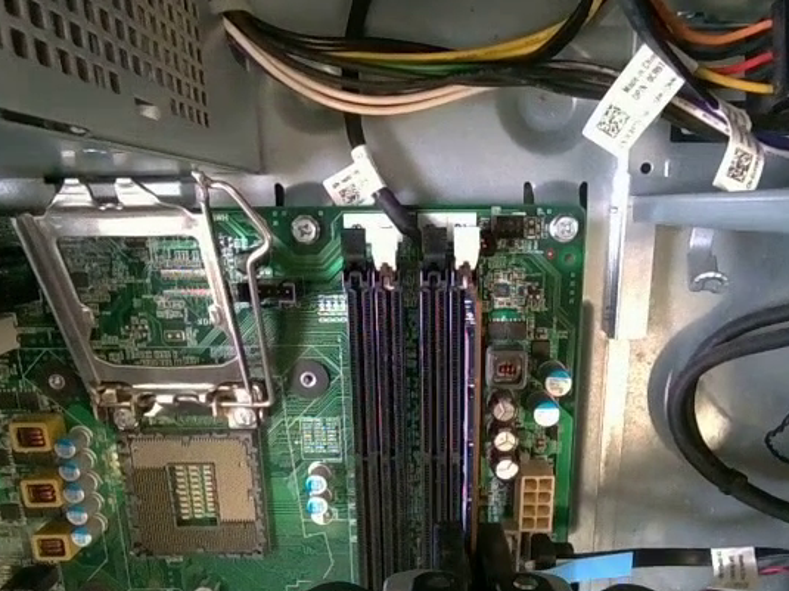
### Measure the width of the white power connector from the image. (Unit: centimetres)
1.2cm

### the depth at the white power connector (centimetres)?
17.4cm

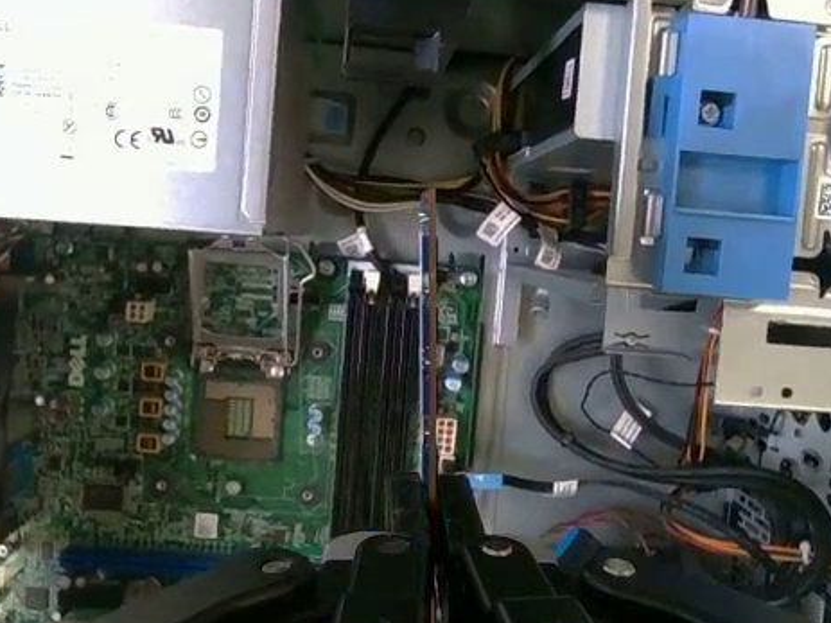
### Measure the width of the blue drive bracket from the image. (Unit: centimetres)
4.6cm

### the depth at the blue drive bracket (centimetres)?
20.6cm

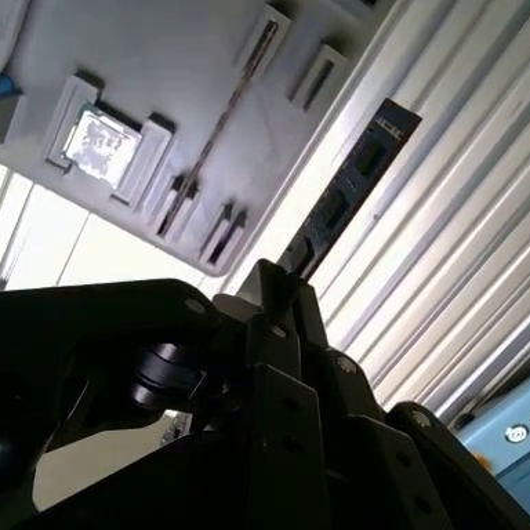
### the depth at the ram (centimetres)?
14.0cm

